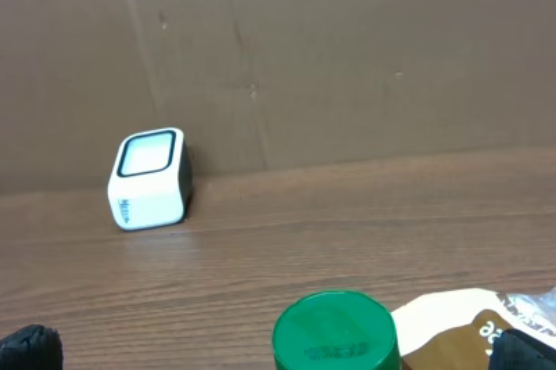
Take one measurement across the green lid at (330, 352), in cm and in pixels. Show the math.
True size ≈ 6.1 cm
Opposite edges: (275, 352), (398, 352)
Size in pixels = 398 − 275 = 123 px
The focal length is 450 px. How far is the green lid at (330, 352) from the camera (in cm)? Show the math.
Depth = focal length × true size ÷ size in pixels = 450 × 6.1 ÷ 123 = 22.3 cm
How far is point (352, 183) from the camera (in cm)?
56.6
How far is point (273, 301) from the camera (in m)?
0.393
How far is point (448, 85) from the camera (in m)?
0.554
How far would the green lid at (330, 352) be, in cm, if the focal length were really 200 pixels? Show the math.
Depth = focal length × true size ÷ size in pixels = 200 × 6.1 ÷ 123 = 9.9 cm
